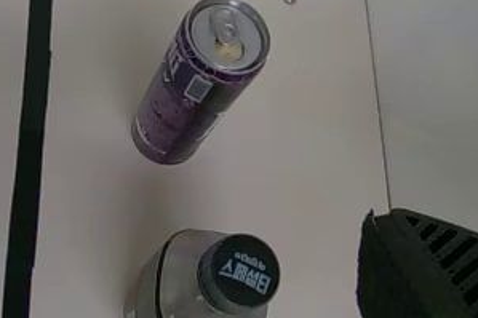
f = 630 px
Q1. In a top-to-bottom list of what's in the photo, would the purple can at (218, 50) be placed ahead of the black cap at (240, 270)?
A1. yes

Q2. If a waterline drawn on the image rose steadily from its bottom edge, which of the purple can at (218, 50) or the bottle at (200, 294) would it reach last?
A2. the purple can

